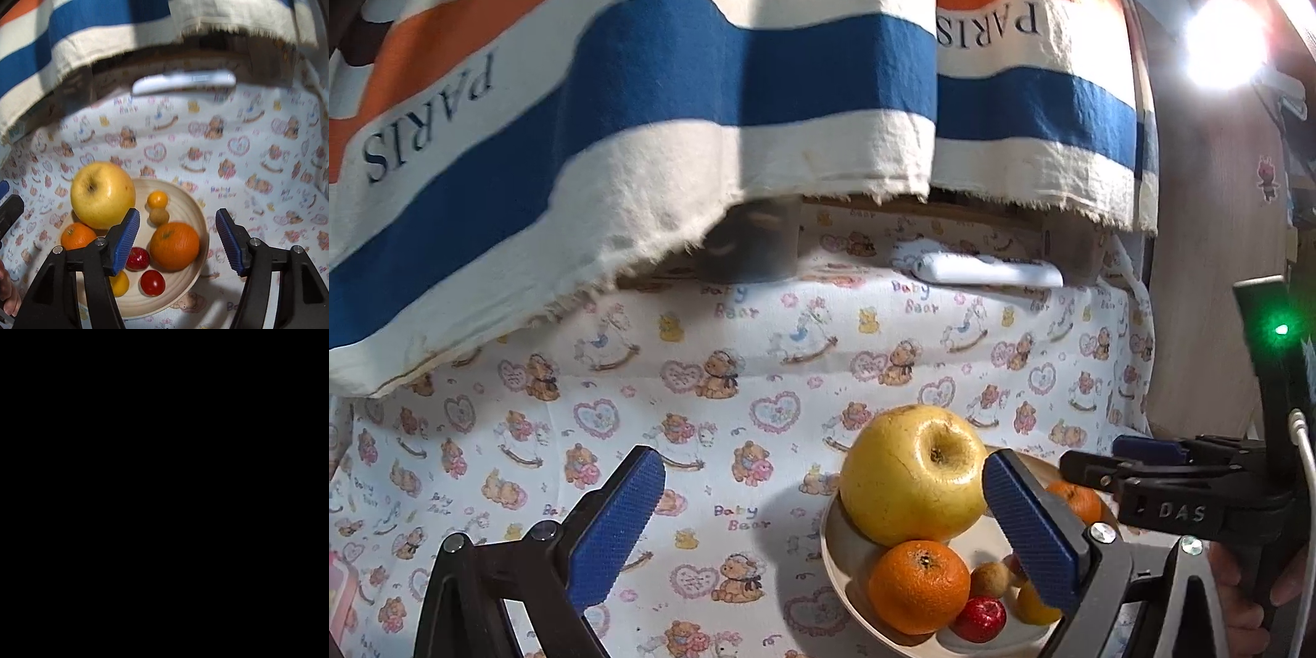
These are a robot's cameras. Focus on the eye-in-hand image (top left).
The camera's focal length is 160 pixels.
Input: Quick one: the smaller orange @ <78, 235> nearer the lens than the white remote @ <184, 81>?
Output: Yes.
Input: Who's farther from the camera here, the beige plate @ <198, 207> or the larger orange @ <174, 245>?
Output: The beige plate.
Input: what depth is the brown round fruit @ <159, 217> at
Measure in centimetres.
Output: 17.6 centimeters.
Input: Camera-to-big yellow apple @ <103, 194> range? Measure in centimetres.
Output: 15.5 centimeters.
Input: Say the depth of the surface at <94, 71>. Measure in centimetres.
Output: 29.6 centimeters.
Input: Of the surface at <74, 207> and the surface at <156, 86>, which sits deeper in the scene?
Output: The surface at <156, 86>.
